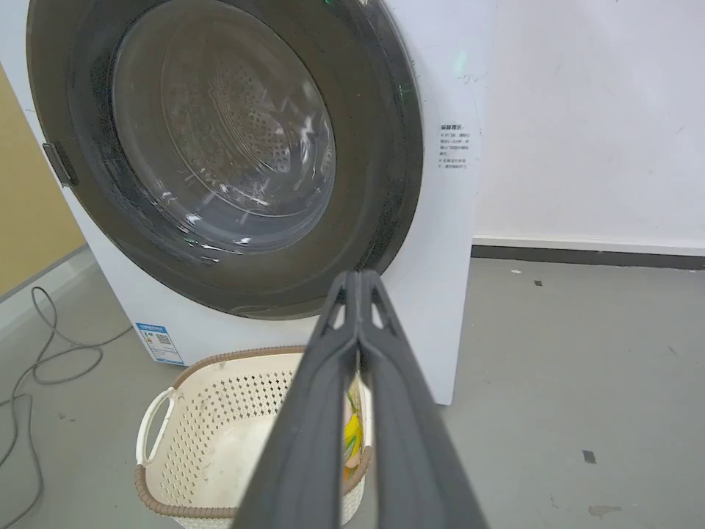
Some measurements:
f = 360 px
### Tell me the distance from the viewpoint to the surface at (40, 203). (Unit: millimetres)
Around 1002 millimetres.

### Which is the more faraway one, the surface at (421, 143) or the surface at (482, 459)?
Probably the surface at (482, 459).

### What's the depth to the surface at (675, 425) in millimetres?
Depth: 580 millimetres.

